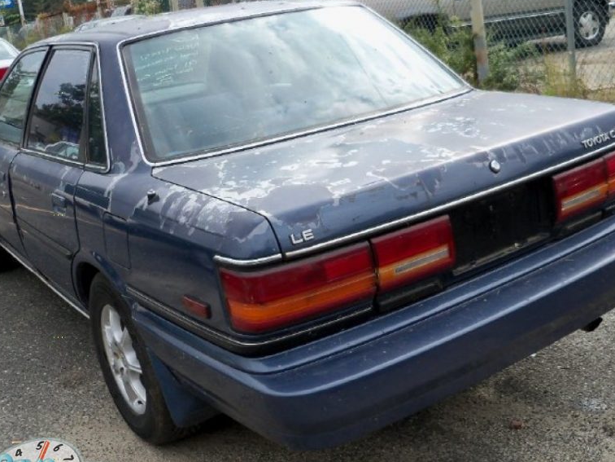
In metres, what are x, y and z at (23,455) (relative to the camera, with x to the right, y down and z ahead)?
(-1.19, 0.94, 3.47)

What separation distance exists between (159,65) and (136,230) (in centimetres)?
89

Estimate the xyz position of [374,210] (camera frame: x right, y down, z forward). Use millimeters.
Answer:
(202, -61, 2525)

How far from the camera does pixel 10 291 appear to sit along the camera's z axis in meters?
5.58

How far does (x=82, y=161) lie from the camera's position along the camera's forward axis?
3481 mm

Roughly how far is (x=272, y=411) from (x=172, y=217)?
2.34 feet

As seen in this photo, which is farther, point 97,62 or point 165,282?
point 97,62

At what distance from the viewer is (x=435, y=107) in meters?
3.44

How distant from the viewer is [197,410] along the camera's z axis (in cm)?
303

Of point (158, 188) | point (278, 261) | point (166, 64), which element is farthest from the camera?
point (166, 64)

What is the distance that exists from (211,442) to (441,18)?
7.16m

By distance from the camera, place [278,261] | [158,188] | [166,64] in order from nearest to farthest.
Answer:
[278,261]
[158,188]
[166,64]

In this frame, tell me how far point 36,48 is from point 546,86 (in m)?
4.91

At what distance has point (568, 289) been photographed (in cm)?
283

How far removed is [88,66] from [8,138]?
124 centimetres

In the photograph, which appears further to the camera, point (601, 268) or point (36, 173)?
point (36, 173)

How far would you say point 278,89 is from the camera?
11.2ft

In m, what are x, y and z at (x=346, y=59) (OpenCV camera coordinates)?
(0.17, -0.75, 3.62)

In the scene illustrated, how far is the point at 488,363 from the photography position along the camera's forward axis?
2692 millimetres

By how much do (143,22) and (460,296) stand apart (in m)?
2.03

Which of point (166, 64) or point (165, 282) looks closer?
point (165, 282)

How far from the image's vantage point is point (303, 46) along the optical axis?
11.8 ft

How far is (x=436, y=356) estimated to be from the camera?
2539 mm
